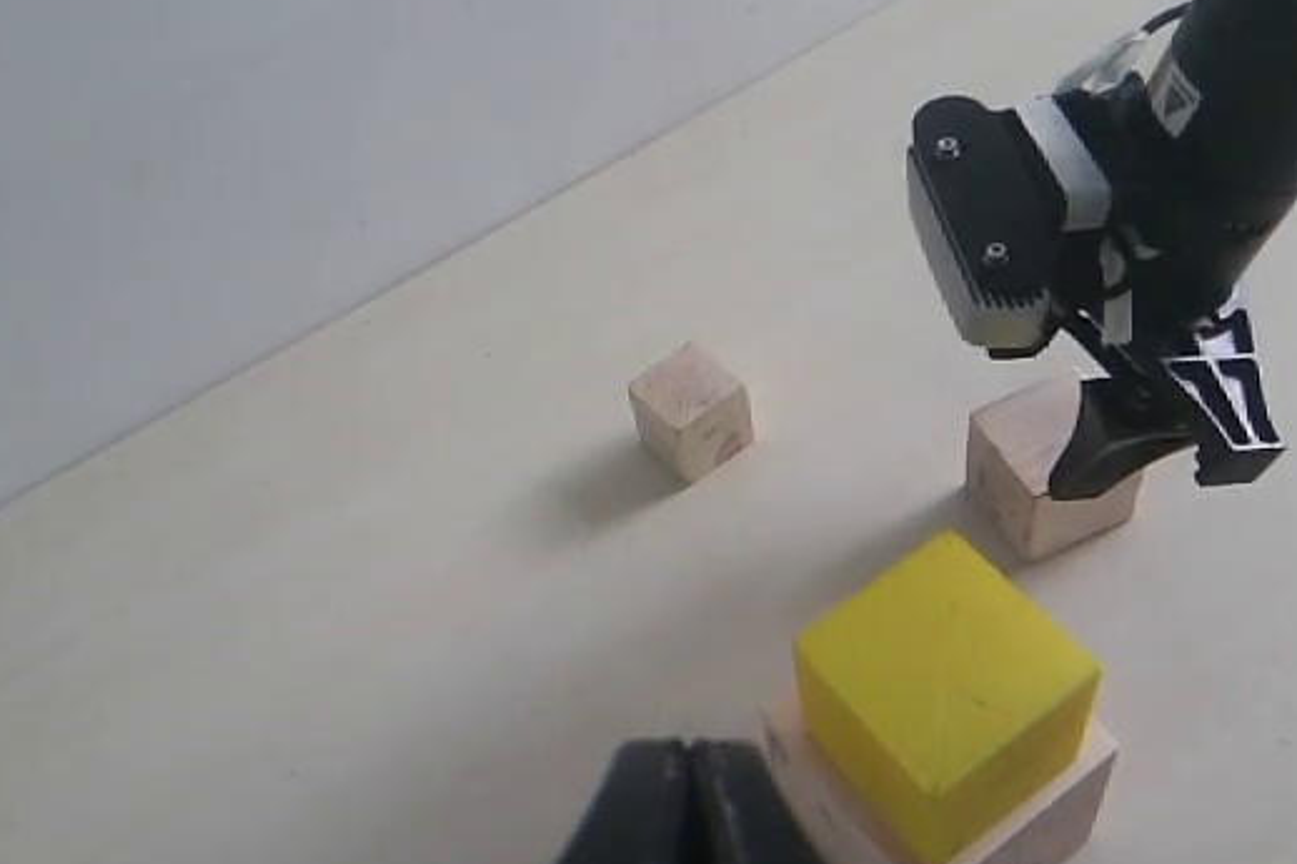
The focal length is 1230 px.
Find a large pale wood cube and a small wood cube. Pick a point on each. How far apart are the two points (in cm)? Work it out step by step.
Large pale wood cube: at (1022, 842), depth ≈ 38.3 cm
Small wood cube: at (692, 409), depth ≈ 53.4 cm
Offset in the image plane ≈ 17.8 cm
Depth offset = 53.4 − 38.3 = 15.1 cm
Distance = √(offset in the image plane² + depth offset²) = √(17.8² + 15.1²) = 23.3 cm
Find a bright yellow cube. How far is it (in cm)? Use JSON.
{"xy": [942, 682], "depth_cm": 33.2}
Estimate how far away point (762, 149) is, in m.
0.692
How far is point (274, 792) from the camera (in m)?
0.502
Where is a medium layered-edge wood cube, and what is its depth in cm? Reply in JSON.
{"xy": [1022, 469], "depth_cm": 48.1}
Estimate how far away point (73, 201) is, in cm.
54.2
